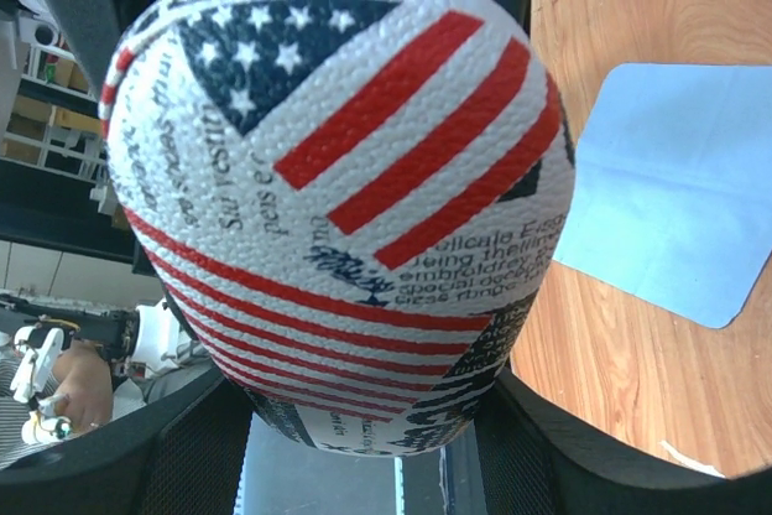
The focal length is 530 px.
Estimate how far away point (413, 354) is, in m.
0.082
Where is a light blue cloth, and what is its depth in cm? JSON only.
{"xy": [704, 139], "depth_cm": 29.4}
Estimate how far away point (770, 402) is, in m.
0.249
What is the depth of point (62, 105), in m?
4.062
